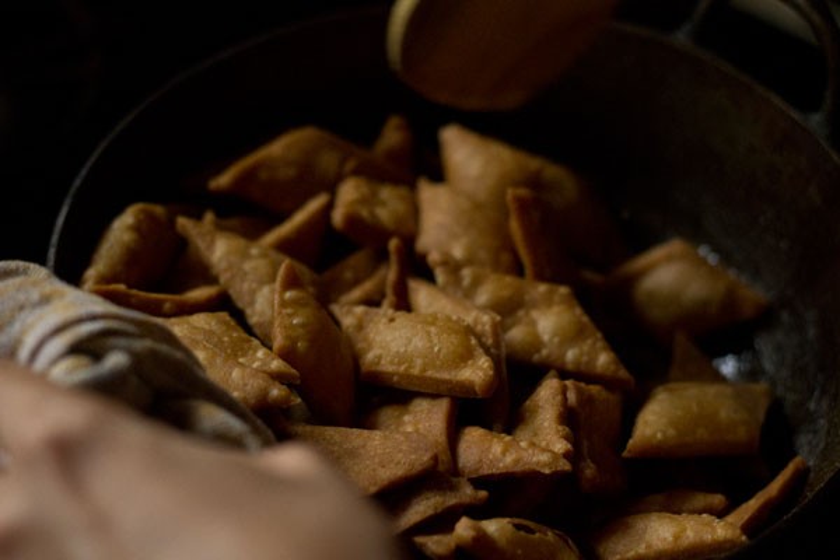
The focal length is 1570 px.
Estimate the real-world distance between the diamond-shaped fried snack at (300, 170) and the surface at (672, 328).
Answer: 12.5 centimetres.
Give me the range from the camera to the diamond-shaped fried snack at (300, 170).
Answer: 48.7 centimetres.
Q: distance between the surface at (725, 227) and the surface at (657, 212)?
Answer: 2.5 centimetres.
